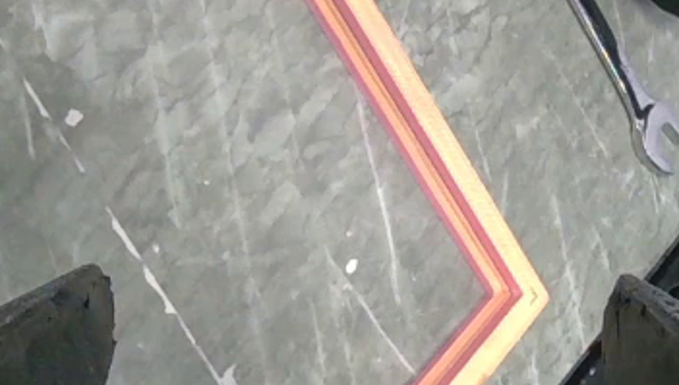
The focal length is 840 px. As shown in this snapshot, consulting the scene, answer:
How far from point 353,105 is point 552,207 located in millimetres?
148

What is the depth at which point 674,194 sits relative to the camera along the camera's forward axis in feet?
1.825

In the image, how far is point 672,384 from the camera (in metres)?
0.109

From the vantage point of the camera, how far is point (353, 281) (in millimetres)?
398

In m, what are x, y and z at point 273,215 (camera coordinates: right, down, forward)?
(-0.029, 0.010, 0.379)

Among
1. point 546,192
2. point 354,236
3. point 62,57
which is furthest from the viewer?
point 546,192

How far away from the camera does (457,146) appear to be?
0.425 metres

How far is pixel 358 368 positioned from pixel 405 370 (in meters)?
0.028

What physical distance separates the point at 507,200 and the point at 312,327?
14.7 cm

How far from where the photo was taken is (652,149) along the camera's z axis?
542 mm

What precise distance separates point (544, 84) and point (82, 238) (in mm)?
290

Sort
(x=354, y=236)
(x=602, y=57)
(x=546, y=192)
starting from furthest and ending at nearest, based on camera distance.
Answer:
(x=602, y=57)
(x=546, y=192)
(x=354, y=236)

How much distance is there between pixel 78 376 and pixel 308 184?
261mm

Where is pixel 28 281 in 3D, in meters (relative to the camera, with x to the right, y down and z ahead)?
(-0.115, 0.033, 0.317)

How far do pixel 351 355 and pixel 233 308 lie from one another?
0.065m

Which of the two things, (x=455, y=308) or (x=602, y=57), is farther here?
(x=602, y=57)

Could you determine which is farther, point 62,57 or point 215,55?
point 215,55

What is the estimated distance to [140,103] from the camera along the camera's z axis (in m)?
0.351

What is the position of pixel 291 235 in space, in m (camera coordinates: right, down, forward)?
(-0.022, 0.019, 0.383)

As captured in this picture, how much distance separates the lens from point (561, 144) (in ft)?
1.633

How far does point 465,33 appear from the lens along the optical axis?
0.465 metres

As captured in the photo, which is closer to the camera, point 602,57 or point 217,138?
point 217,138

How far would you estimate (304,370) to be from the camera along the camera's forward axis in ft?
1.237
